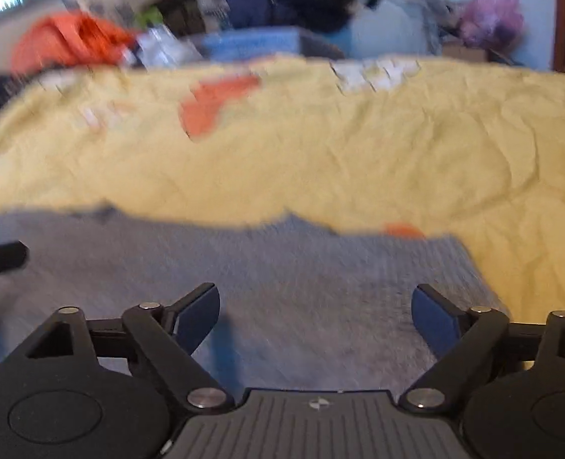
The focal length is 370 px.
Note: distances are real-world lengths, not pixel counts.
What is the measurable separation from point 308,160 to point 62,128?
0.373m

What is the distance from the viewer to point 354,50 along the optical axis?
1.365m

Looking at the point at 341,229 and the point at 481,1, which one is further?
the point at 481,1

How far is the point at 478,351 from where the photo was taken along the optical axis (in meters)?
0.069

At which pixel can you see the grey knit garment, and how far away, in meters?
(273, 267), 0.177 meters

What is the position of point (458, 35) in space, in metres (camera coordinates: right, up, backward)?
(0.784, 0.872, -1.372)

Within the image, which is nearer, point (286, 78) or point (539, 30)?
point (286, 78)

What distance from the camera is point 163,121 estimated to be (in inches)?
14.95

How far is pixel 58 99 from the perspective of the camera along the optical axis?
0.537 m

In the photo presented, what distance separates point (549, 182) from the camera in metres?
0.203

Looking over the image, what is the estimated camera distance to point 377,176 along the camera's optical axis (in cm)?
24.9

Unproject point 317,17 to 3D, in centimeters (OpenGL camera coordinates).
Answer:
(12.1, 81.7, -126.6)

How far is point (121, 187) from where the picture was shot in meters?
0.306

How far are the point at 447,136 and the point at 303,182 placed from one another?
11.9cm

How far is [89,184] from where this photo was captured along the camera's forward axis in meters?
0.322

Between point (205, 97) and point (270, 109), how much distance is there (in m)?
0.100

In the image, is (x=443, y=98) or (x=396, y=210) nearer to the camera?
(x=396, y=210)

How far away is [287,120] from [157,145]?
0.133m
